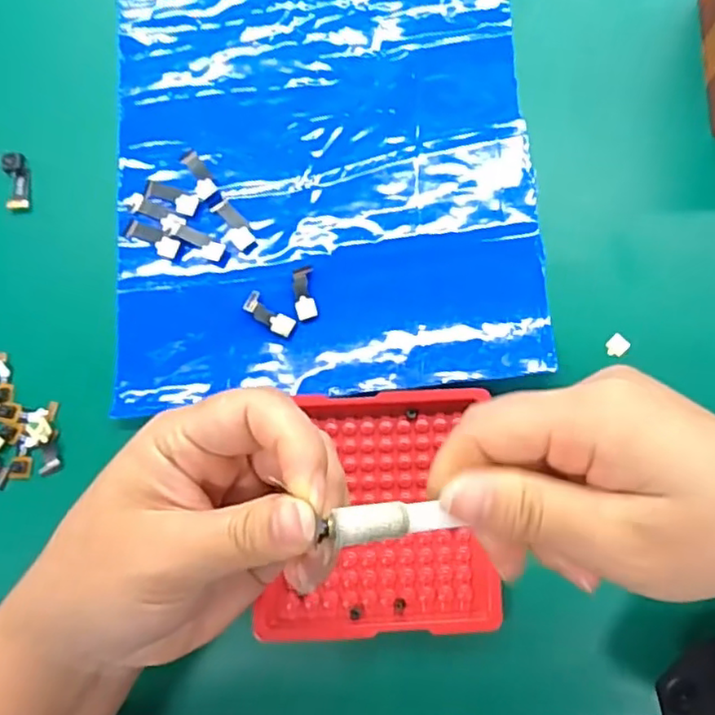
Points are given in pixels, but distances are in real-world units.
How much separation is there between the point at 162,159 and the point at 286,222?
67 mm

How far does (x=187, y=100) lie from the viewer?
329 mm

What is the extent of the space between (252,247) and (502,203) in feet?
0.391

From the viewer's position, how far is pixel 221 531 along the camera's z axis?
0.583 ft

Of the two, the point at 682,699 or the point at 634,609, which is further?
the point at 634,609

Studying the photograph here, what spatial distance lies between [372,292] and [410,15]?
143 millimetres

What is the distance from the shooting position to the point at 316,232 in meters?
0.304

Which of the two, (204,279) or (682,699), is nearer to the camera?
(682,699)

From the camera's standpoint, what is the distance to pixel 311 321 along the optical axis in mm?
292

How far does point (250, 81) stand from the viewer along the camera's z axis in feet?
1.080

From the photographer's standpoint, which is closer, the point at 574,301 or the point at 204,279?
the point at 574,301

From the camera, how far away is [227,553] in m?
0.175

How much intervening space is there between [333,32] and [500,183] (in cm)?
11.5

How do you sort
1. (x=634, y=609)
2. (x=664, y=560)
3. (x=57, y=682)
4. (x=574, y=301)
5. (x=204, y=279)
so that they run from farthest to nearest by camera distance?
1. (x=204, y=279)
2. (x=574, y=301)
3. (x=634, y=609)
4. (x=57, y=682)
5. (x=664, y=560)

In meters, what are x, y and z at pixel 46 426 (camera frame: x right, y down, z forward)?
(-0.132, 0.032, 0.297)

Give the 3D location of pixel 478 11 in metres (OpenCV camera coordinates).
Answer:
(0.062, -0.171, 0.314)

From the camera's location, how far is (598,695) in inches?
9.09

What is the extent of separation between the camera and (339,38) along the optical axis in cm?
32.4

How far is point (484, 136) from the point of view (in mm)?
296

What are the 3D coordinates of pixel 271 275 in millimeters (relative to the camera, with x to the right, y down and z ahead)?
(-36, -37, 300)

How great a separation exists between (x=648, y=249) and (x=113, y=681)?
0.919 feet

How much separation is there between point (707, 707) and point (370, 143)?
0.275 m

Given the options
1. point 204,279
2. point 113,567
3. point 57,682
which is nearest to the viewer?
point 113,567
